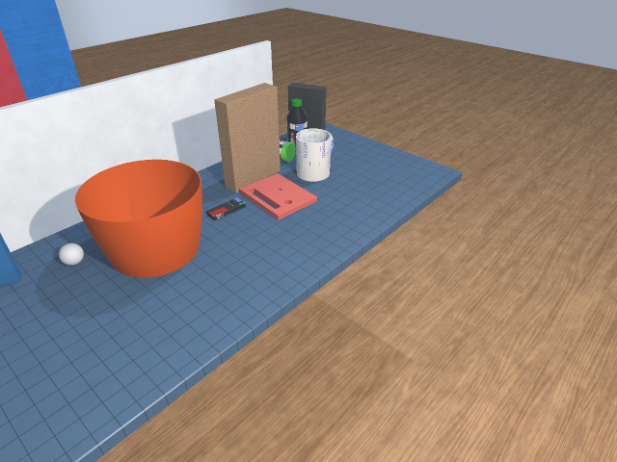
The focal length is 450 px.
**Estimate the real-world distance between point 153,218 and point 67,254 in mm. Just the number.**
251

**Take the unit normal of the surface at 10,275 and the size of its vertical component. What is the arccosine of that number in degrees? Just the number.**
90

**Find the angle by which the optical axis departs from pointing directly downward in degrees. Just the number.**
53

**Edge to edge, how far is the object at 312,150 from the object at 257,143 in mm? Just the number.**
48

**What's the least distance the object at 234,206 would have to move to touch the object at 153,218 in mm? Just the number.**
58

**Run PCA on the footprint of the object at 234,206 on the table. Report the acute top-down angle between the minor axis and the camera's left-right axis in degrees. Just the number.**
48

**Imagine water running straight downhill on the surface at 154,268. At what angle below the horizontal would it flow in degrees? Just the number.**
77

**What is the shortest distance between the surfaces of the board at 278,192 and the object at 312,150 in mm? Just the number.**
45

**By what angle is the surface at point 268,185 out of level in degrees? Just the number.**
0

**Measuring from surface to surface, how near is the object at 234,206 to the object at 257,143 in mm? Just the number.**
40

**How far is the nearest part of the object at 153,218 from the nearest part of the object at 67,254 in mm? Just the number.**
43

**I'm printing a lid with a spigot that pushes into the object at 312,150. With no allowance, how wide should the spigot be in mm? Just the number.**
91

